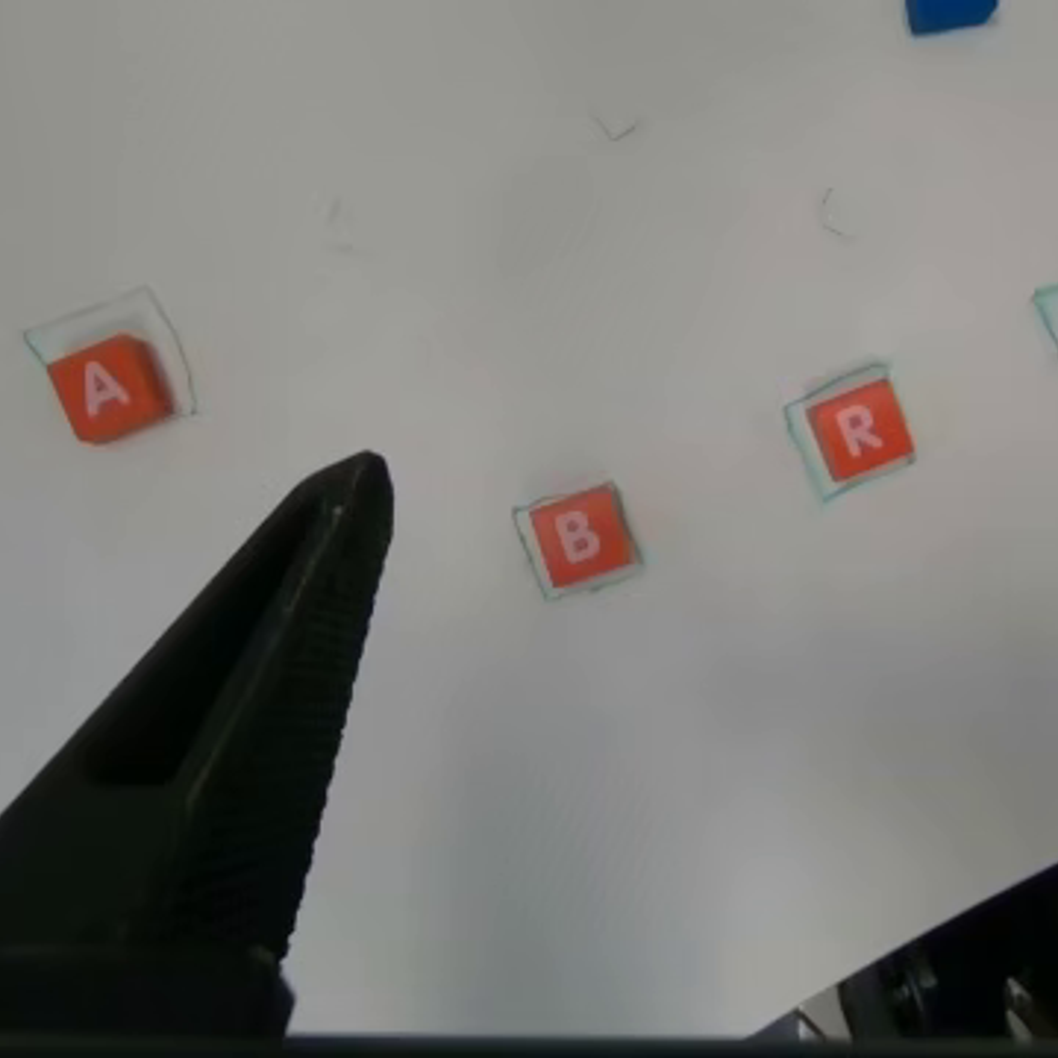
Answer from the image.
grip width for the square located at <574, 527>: 3.6 cm
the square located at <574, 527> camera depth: 34.1 cm
